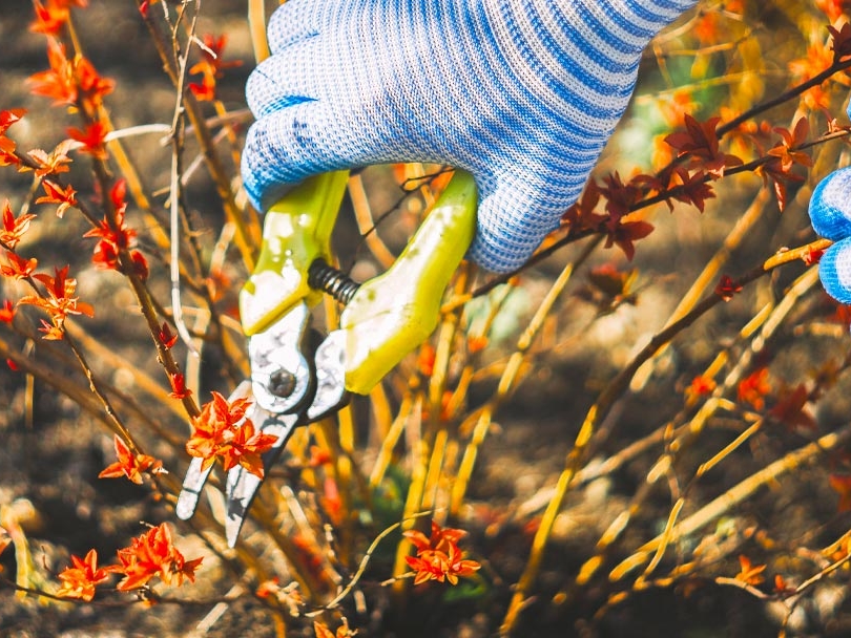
Q: How wide is the yellow-green handle at (410,289) from the gripper's point of view? Measure in millimeters. No need to be exact.
A: 22 mm
Q: I'd like to know the width of the pruning shears at (358,333). Measure in millimeters. No need to be exact.
A: 59 mm
Q: Report the depth value at the yellow-green handle at (410,289). Measure in millimeters. No need to be exact.
A: 379 mm
